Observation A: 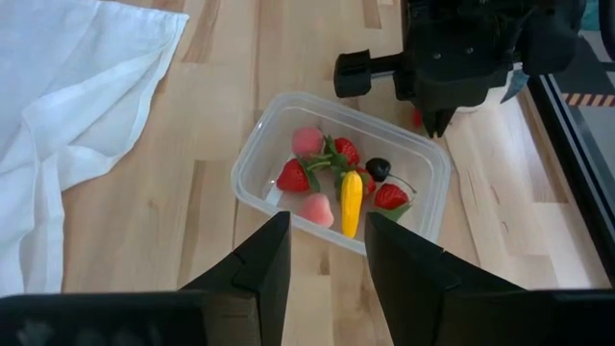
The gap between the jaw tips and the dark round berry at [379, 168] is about 21 cm.
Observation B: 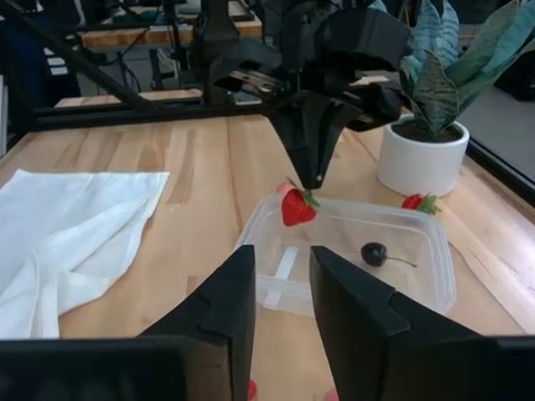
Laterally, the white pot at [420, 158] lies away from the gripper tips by 18 cm right.
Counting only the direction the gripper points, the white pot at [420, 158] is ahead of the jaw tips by 32 cm.
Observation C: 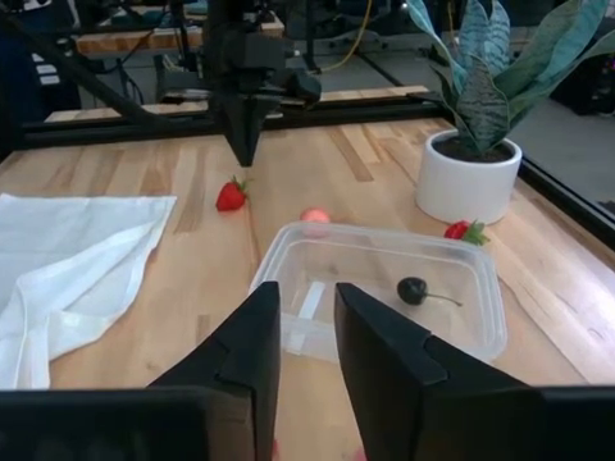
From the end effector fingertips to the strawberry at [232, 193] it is 40 cm.
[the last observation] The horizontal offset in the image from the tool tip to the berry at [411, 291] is 10 cm right.
